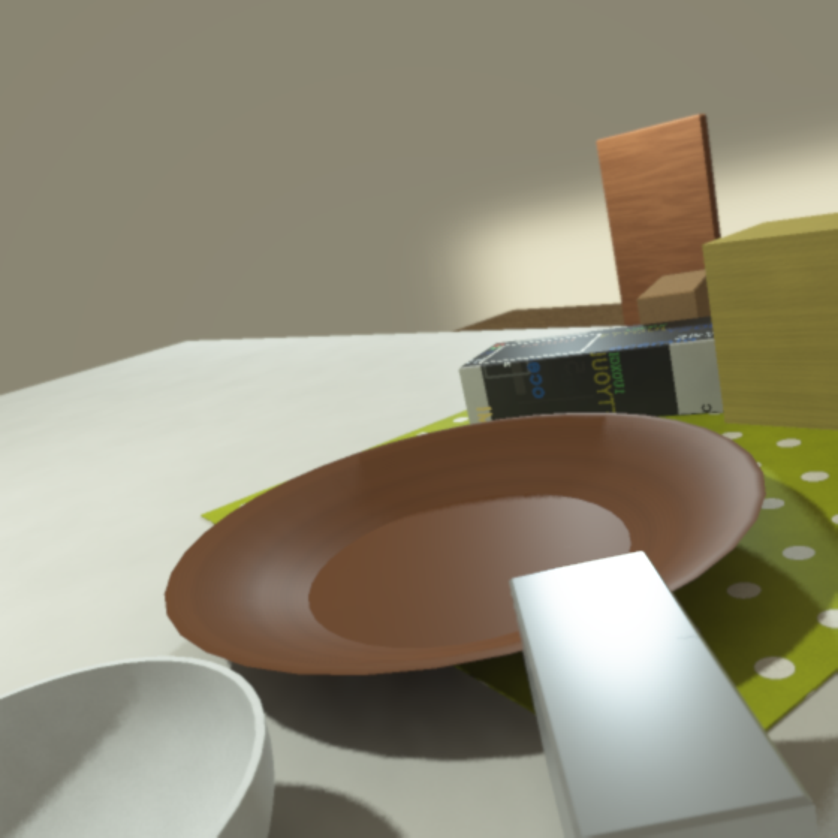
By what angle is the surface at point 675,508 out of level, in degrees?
about 28°
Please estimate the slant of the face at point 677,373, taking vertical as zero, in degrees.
about 0°
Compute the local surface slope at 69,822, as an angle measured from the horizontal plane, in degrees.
about 38°
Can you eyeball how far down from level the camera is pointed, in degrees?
about 14°
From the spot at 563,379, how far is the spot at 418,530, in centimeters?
about 14 cm
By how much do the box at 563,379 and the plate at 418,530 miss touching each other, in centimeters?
about 6 cm
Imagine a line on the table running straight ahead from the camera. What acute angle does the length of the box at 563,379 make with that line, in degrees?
about 60°
